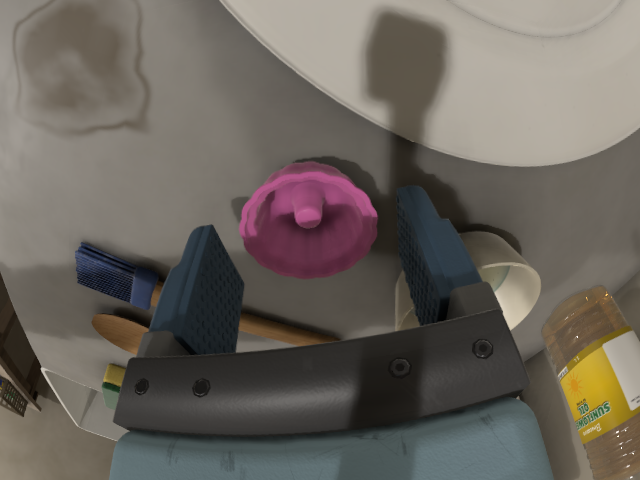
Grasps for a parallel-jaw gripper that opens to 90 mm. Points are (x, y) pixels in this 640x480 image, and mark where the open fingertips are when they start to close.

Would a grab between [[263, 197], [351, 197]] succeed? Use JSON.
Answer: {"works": false, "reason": "too_narrow"}

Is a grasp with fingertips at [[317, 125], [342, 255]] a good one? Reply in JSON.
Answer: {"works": true}

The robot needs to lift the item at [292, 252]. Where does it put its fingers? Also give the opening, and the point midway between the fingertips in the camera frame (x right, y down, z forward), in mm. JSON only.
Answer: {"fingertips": [[225, 207], [390, 202]], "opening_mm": 80, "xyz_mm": [-6, -17, 151]}

